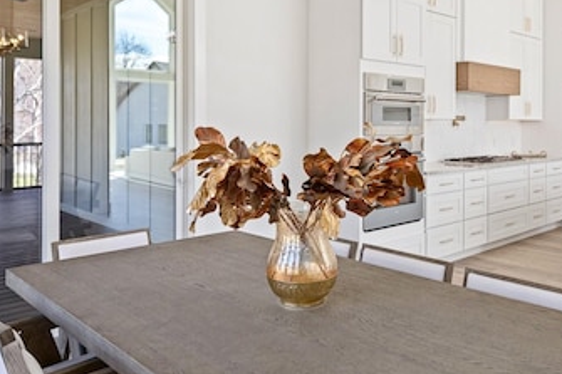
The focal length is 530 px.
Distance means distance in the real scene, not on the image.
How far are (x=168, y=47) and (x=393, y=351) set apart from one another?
2993 mm

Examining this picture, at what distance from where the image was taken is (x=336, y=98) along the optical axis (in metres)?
4.04

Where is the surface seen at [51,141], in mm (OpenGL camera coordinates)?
(-1333, 282, -3321)

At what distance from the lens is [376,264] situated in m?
2.20

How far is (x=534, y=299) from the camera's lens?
165cm

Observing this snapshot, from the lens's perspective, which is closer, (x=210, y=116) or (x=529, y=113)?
(x=210, y=116)

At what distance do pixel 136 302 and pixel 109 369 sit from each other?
0.19 m

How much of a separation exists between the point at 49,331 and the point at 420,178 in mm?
1428

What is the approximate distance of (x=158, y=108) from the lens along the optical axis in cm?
377

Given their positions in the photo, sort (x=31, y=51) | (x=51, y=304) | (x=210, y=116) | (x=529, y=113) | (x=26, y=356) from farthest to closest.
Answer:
1. (x=529, y=113)
2. (x=210, y=116)
3. (x=31, y=51)
4. (x=51, y=304)
5. (x=26, y=356)

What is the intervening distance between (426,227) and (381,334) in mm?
3117

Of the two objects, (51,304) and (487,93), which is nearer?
(51,304)

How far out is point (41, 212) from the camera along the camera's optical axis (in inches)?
133

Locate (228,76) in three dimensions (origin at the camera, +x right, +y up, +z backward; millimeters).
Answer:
(-368, 816, -3905)

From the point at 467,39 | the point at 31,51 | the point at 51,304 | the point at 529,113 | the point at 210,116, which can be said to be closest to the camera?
the point at 51,304

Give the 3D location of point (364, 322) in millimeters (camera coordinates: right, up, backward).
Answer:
(236, -367, -1492)

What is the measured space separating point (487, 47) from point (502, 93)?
570 mm

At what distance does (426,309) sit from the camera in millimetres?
1570

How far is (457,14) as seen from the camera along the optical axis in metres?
4.69

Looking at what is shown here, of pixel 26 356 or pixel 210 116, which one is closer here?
pixel 26 356

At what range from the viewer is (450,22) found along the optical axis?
4.65 metres

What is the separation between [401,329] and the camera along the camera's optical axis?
1434 millimetres

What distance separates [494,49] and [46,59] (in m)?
4.03
